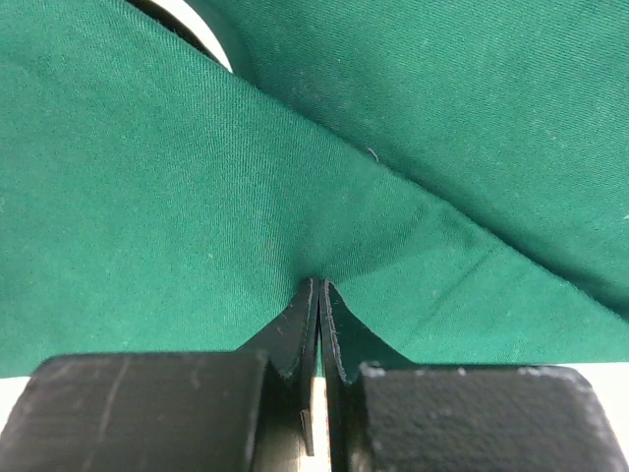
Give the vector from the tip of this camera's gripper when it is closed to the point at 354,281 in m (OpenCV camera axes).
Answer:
(0.015, -0.001, 0.017)

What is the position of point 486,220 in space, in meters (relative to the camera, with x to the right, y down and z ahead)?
(0.072, -0.009, 0.169)

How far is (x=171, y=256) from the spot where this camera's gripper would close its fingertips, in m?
0.061

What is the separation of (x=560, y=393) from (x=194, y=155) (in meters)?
0.126

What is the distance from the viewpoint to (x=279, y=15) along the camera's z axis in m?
0.130

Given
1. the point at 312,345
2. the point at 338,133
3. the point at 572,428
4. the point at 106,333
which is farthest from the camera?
the point at 106,333

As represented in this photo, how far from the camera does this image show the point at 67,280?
0.168 m

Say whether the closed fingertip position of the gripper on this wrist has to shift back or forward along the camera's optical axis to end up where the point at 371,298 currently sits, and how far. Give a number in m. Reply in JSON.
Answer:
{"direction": "forward", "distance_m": 0.023}

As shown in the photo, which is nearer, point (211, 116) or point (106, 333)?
point (211, 116)

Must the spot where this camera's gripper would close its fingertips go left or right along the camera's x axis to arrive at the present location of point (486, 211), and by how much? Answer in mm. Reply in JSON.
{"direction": "right", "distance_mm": 72}

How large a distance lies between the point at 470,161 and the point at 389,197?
3.5cm

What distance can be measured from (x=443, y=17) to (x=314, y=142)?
5.8 cm

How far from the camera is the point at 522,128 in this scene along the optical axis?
14.4cm

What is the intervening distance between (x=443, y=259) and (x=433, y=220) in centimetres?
1.9

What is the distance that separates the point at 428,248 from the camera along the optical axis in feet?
0.537

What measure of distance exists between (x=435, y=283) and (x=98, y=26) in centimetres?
15.4

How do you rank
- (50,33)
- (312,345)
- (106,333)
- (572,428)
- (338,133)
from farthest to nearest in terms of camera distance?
(106,333)
(338,133)
(50,33)
(312,345)
(572,428)

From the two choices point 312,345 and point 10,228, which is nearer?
point 312,345

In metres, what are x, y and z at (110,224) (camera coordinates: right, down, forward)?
(-0.085, -0.007, 0.154)

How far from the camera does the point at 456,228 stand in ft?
0.525

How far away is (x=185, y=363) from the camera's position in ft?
0.110

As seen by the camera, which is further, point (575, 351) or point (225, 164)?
point (575, 351)

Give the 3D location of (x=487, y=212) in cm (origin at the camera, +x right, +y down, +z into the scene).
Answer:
(7.1, -1.3, 16.6)

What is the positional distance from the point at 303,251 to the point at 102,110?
3.35 inches

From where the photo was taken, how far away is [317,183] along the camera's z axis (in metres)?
0.141

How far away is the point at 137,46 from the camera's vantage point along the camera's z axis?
0.376 ft

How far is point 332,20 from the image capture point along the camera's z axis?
0.422ft
